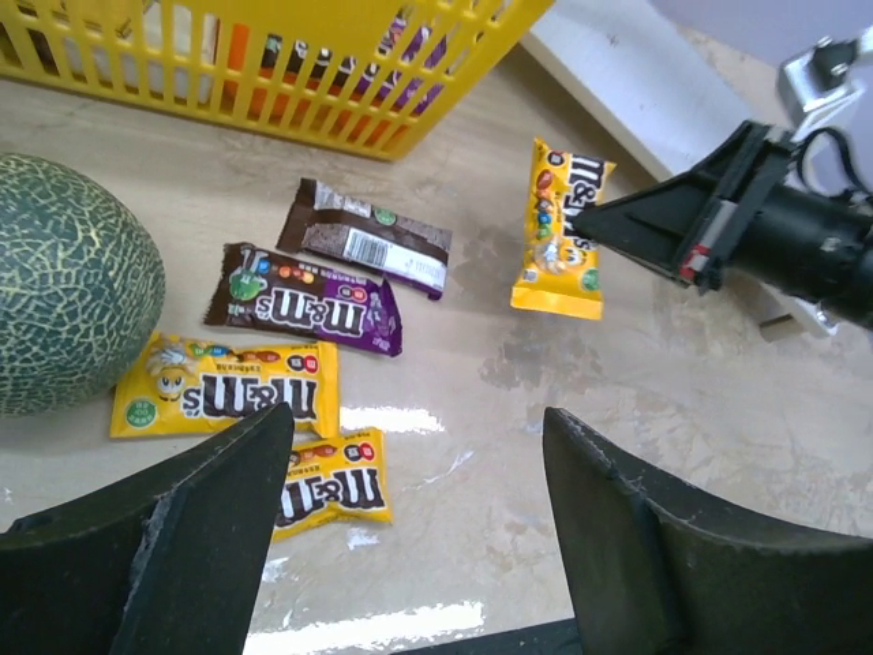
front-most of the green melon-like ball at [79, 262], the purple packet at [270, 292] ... The green melon-like ball.
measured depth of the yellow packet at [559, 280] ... 35.4 centimeters.
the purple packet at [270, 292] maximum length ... 12.2 centimeters.
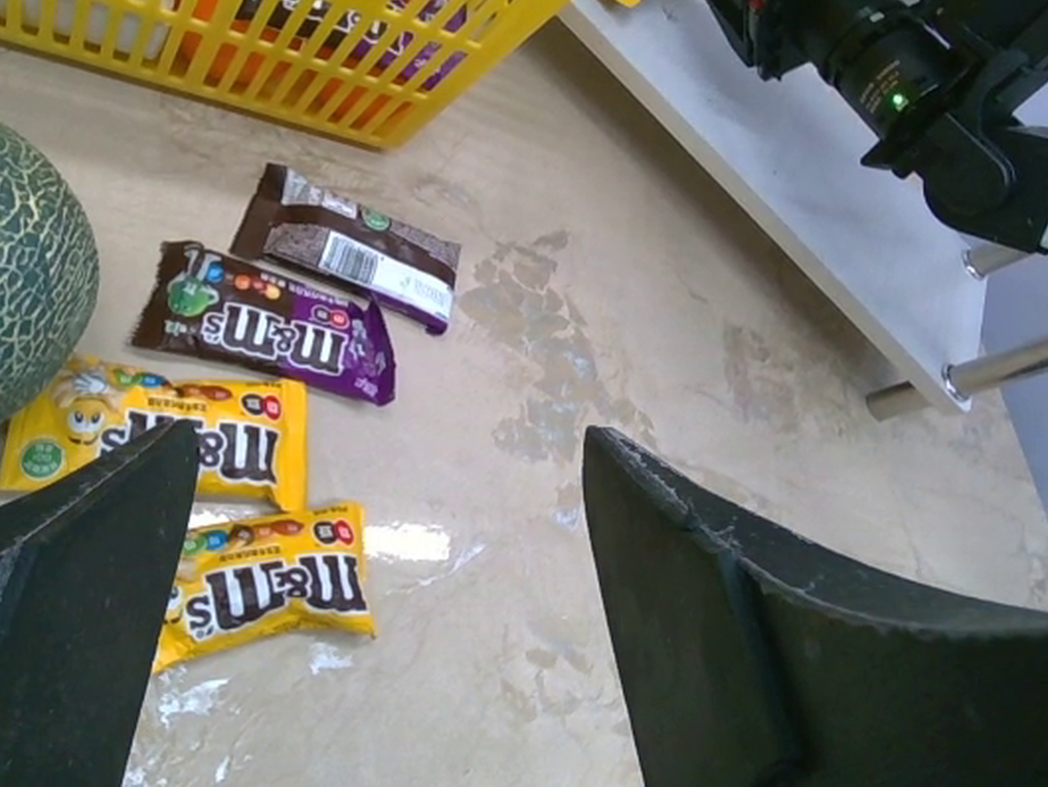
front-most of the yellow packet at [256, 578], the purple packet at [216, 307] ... The yellow packet.
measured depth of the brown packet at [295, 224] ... 41.6 centimeters.
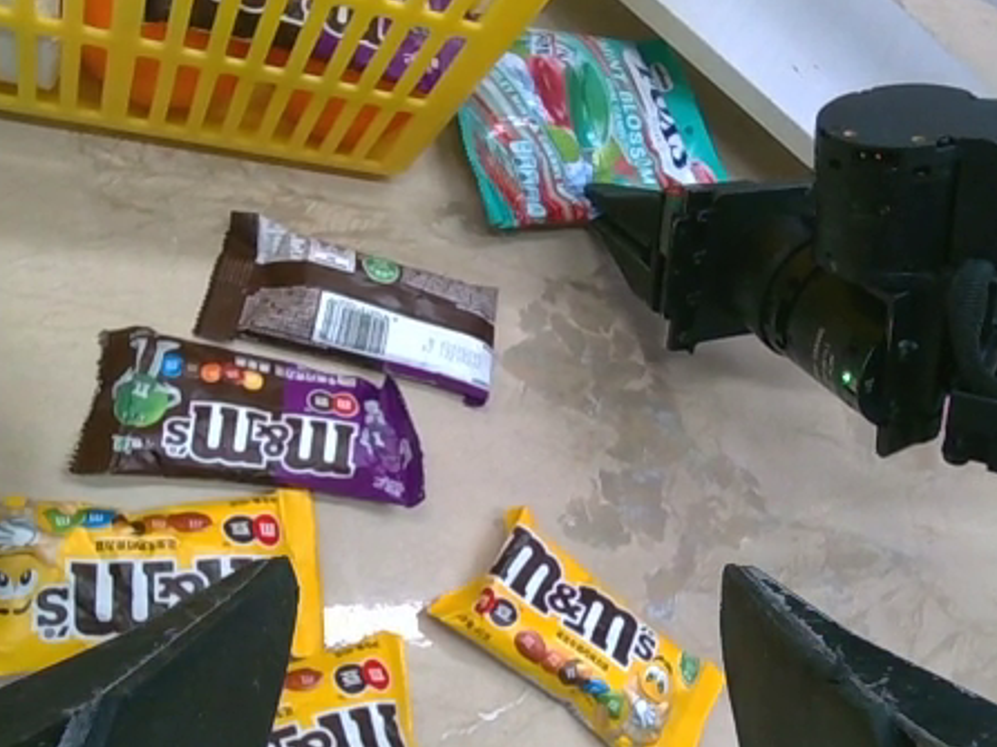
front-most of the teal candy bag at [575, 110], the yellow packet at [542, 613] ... The yellow packet.
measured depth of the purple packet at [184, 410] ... 32.5 centimeters.
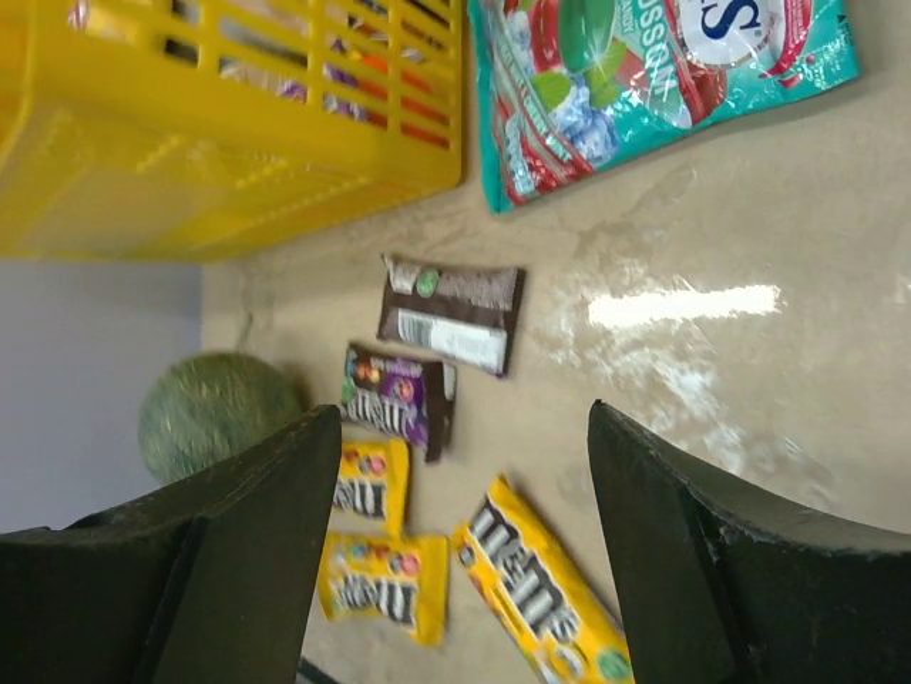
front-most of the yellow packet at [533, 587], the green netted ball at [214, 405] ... The yellow packet.
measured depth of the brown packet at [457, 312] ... 32.3 centimeters.
